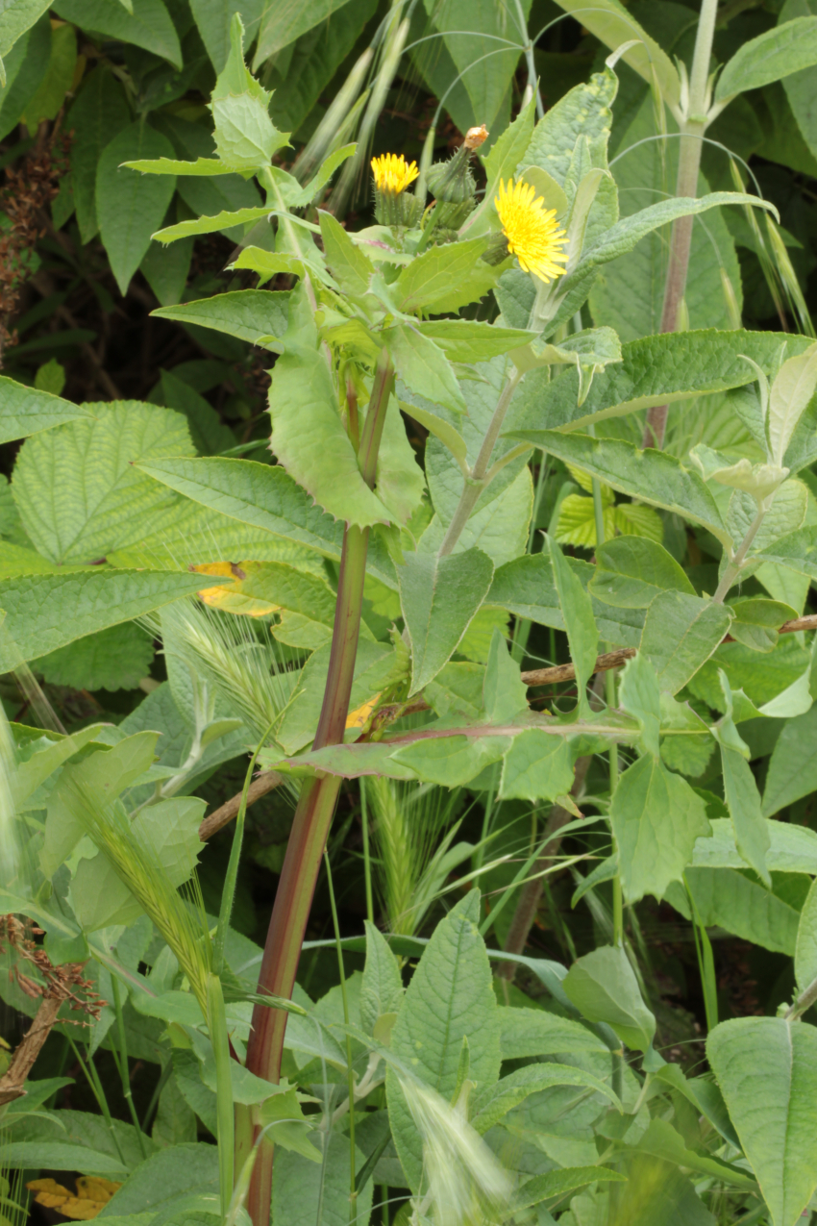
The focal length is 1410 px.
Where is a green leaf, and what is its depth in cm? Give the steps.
Pixel: (445, 1022)
Endpoints: (410, 1187), (477, 890)
Size in pixels = sqrt((477 - 410)^2 + (1187 - 890)^2) = 304 px
Real size ≈ 7.6 cm
Distance from the camera = focal length * real size / size in pixels = 1410 * 7.6 / 304 = 35.2 cm
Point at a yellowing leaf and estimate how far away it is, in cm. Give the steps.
Pixel: (233, 589)
Endpoints: (200, 565), (276, 612)
Size in pixels = sqrt((276 - 200)^2 + (612 - 565)^2) = 89 px
Real size ≈ 2.4 cm
Distance from the camera = focal length * real size / size in pixels = 1410 * 2.4 / 89 = 38.0 cm
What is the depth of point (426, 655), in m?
0.32
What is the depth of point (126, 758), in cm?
31.5
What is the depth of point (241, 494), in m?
0.35
